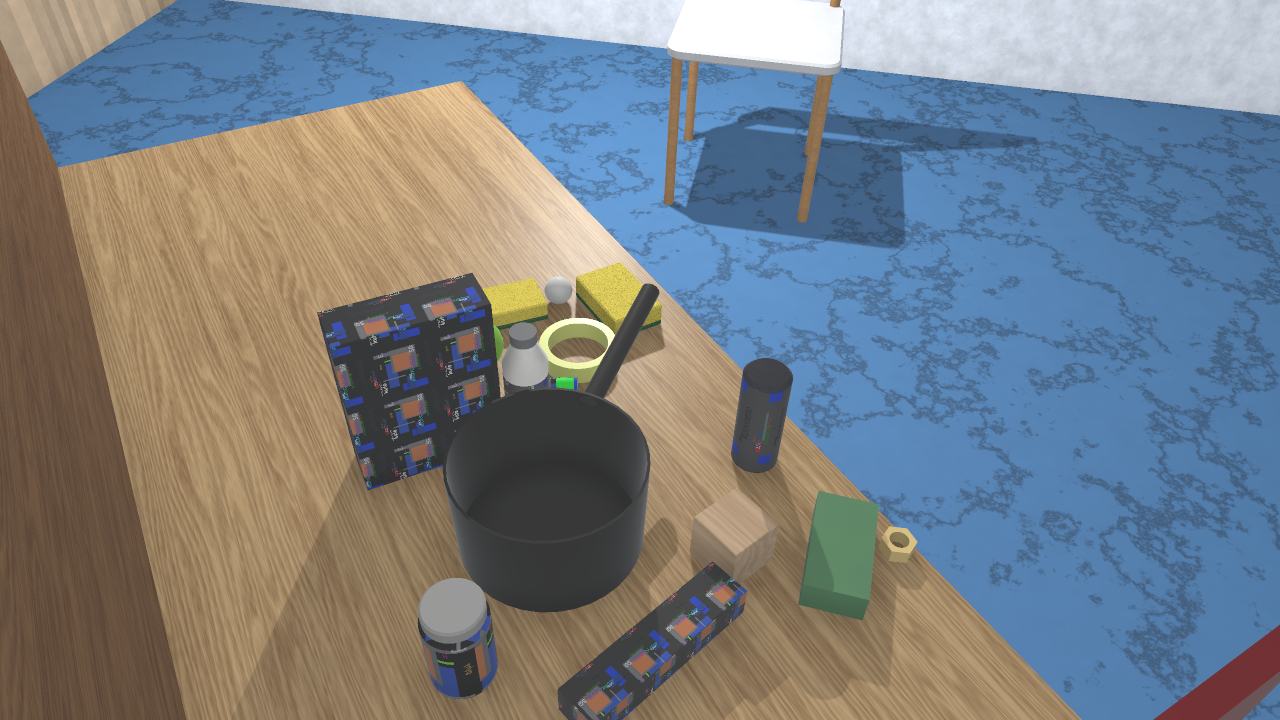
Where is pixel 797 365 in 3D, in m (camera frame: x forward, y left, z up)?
(2.101, -0.364, -0.013)

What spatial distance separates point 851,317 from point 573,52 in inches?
66.18

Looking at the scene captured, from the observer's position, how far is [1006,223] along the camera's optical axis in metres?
2.571

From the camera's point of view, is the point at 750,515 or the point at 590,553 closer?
the point at 590,553

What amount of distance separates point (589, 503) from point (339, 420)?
0.322m

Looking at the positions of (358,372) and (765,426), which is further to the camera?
(765,426)

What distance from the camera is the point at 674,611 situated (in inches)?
33.37

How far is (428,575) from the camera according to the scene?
35.97 inches

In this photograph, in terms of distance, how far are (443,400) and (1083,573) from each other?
4.331 feet

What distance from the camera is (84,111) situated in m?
2.891

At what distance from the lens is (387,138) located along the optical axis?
5.127 feet

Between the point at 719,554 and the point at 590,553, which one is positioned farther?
the point at 719,554

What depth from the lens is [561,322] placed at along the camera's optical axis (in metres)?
1.175

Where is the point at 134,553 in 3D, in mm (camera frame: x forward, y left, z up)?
(848, 472, -181)

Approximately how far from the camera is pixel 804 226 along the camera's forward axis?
2.529 m

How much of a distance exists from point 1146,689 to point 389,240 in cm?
143.4

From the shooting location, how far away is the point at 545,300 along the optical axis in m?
1.204
